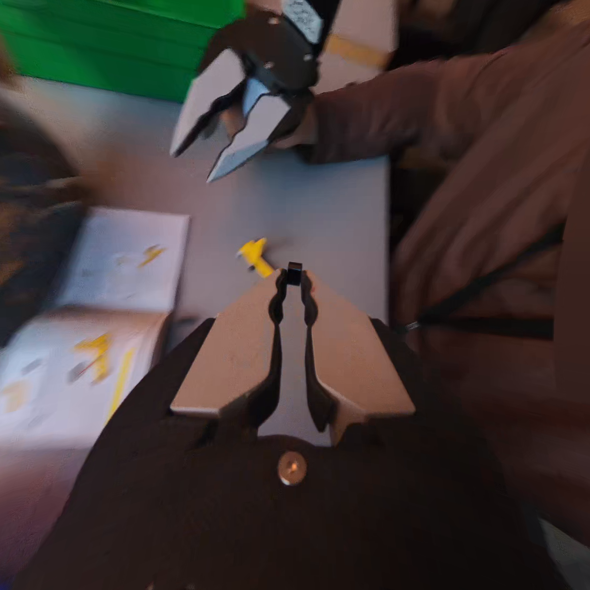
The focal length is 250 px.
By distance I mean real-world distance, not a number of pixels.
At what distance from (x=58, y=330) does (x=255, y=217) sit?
229 millimetres

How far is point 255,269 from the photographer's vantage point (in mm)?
302

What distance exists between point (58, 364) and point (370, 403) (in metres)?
0.248

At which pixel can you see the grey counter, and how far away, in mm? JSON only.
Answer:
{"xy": [319, 207], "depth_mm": 351}

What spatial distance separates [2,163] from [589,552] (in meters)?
1.698

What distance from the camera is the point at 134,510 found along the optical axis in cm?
4.4

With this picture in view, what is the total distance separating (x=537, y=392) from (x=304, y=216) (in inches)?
11.91

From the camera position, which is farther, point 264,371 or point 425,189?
point 425,189

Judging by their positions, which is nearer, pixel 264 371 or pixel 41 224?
pixel 264 371

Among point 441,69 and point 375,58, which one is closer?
point 441,69

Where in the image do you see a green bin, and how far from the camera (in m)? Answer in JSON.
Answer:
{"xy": [105, 48], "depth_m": 0.286}

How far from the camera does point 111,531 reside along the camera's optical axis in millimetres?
42

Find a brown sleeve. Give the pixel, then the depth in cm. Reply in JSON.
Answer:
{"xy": [447, 105], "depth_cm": 32.2}

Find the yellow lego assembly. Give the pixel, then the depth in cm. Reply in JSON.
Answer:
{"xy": [255, 257], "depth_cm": 29.8}

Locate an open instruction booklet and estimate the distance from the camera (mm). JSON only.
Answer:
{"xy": [124, 261], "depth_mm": 270}

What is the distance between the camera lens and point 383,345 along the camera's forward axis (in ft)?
0.274

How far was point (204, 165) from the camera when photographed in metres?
0.331

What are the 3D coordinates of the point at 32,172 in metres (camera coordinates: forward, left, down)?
(0.194, 0.206, -0.096)

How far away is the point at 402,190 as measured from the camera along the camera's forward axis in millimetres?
431

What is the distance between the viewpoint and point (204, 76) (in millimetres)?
206

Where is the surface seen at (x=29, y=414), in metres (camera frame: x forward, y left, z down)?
(0.183, 0.197, 0.089)

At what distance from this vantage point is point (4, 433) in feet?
0.581
